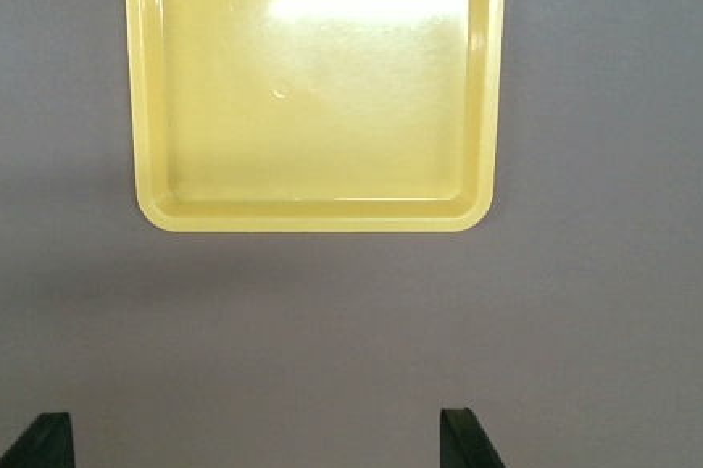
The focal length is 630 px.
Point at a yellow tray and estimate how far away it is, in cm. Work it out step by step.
Position in the image: (315, 75)
Edges: (131, 83), (497, 83)
Span in the image = 497 - 131 = 366 px
Actual span ≈ 32.9 cm
Distance = focal length * actual span / span in the image = 630 * 32.9 / 366 = 56.6 cm
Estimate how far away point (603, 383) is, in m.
0.639
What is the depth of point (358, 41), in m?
0.577
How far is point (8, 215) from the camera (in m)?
0.624
